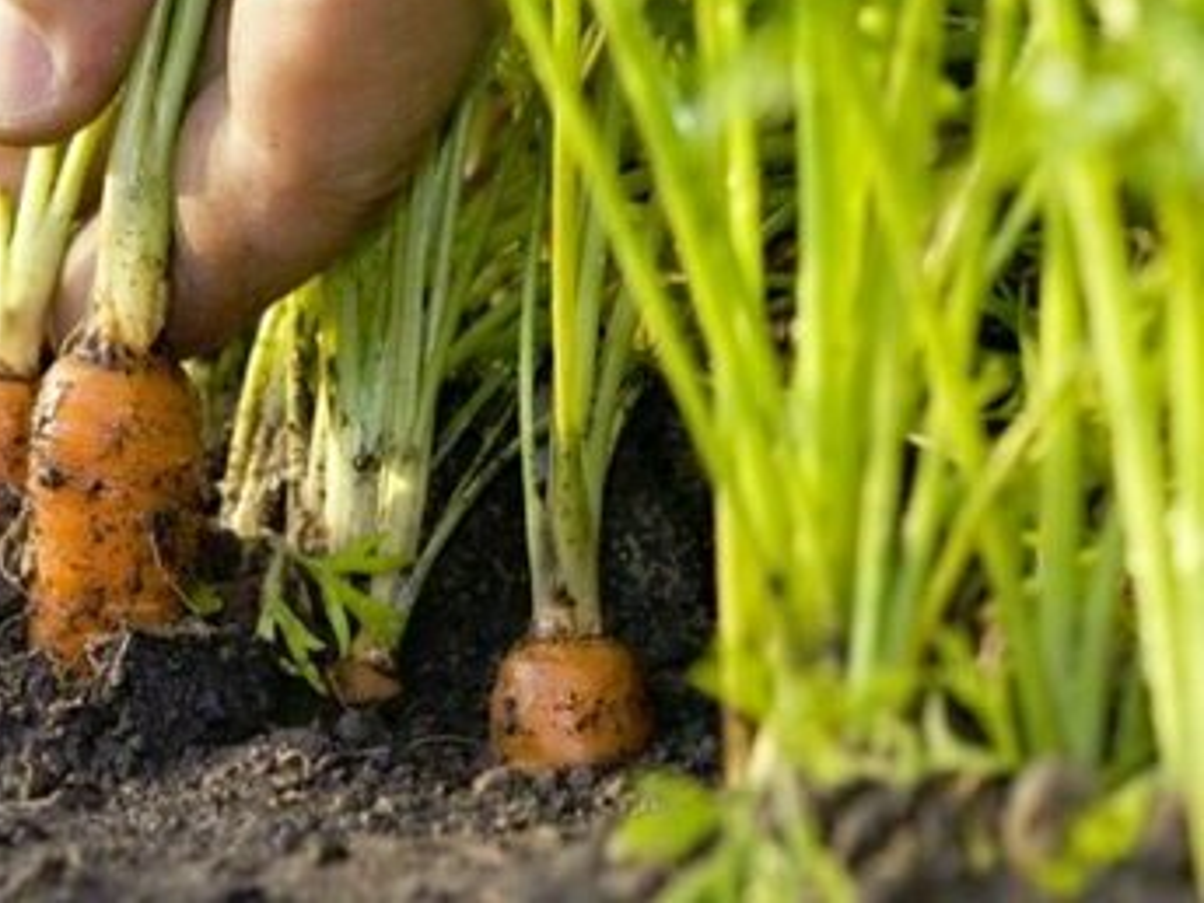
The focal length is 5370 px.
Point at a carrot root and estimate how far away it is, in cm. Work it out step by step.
Position in the image: (113, 498)
Edges: (85, 666), (127, 355)
Apparent size = sqrt((127 - 85)^2 + (666 - 355)^2) = 314 px
Real size ≈ 3.8 cm
Distance from the camera = focal length * real size / apparent size = 5370 * 3.8 / 314 = 65.0 cm
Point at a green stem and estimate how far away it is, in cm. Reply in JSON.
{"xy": [166, 103], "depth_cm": 65.1}
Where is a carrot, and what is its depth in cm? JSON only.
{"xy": [120, 358], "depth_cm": 65.2}
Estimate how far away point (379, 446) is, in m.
0.655
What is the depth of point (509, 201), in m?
0.666
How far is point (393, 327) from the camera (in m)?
0.655
